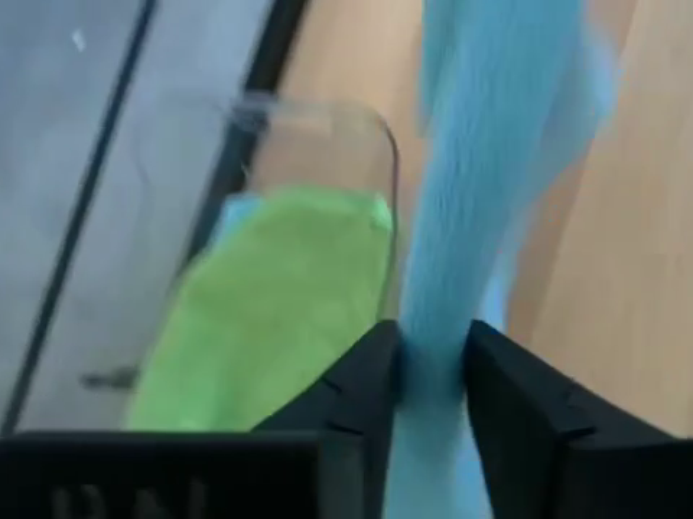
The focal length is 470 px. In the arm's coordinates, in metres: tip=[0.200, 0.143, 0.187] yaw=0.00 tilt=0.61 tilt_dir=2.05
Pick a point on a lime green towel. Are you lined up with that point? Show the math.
Lime green towel: pixel (264, 294)
Going straight down, the gripper lands at: (434, 345)
Offset right in the image ≈ -0.146 m
Offset up in the image ≈ 0.034 m
Image right, in the arm's axes = (cos(yaw), sin(yaw)) = (cos(0.00), sin(0.00)) = (1.000, 0.000)
Image up, in the arm's axes = (-sin(yaw), cos(yaw)) = (0.000, 1.000)
Move = offset right × image right + offset up × image up = -0.146 × (1.000, 0.000) + 0.034 × (0.000, 1.000) = (-0.146, 0.034) m
New position = tip + move = (0.200, 0.143) + (-0.146, 0.034) = (0.054, 0.177) m
Length of the move = √((-0.146)² + 0.034²) = 0.150 m
Lined up (within 0.02 m)? 0.150 ≥ 0.02, so no
